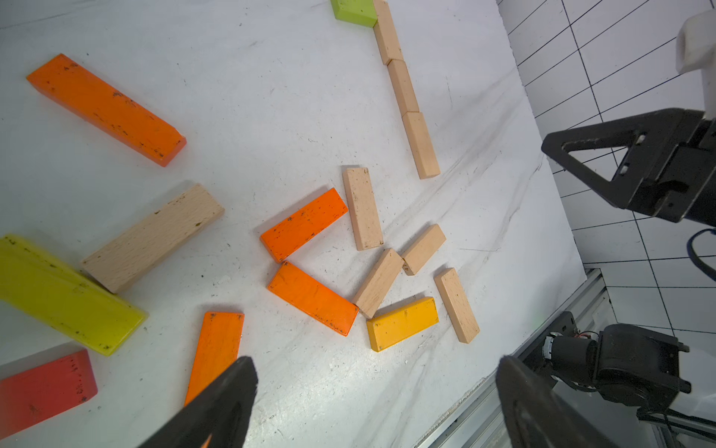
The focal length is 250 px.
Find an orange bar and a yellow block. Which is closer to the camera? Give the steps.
Orange bar: at (304, 224), depth ≈ 24.8 cm
Yellow block: at (404, 322), depth ≈ 28.3 cm
Depths: 24.8 < 28.3
Closer: orange bar
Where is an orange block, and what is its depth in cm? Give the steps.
Pixel: (83, 94)
Edges: (96, 126), (118, 91)
Apparent span = √((118 − 96)² + (126 − 91)²) = 41 px
Actual span ≈ 3.0 cm
Depth = focal length × actual span ÷ apparent span = 250 × 3.0 ÷ 41 = 18.3 cm
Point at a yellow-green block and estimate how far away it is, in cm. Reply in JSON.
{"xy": [71, 311], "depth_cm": 16.2}
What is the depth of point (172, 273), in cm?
20.1
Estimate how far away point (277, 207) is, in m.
0.252
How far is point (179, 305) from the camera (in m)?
0.200
